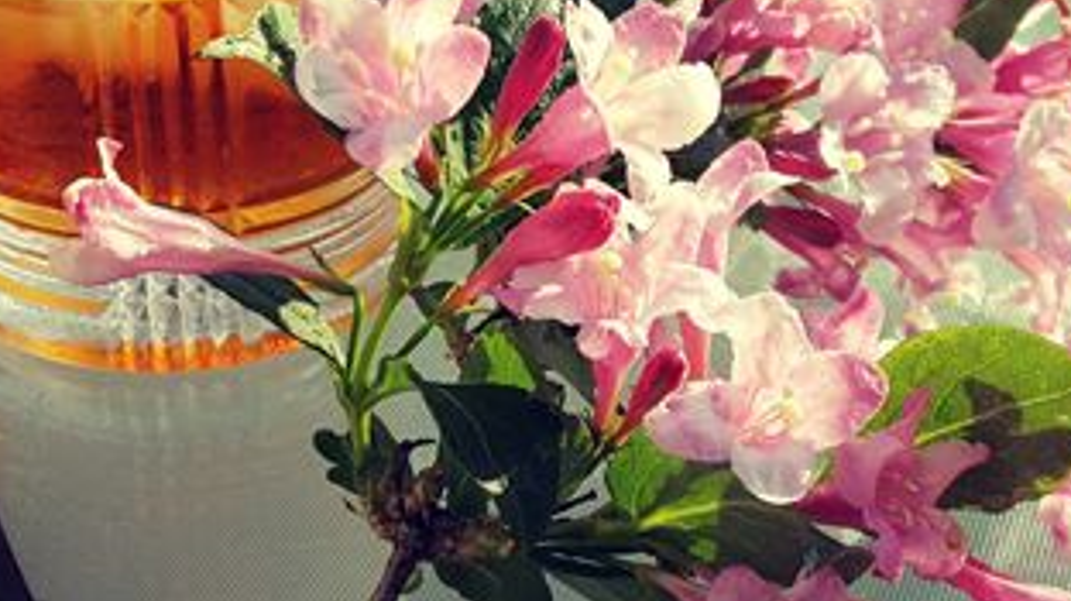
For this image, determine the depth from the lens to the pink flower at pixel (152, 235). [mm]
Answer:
Approx. 450 mm.
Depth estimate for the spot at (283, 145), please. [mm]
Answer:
Approx. 521 mm.
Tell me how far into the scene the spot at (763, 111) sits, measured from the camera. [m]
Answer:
Approx. 0.481 m.
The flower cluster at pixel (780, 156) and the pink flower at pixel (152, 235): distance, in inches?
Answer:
Approx. 3.5 in.
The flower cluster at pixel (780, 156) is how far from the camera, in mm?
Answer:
Approx. 478 mm.
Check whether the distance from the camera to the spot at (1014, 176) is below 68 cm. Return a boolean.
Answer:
True
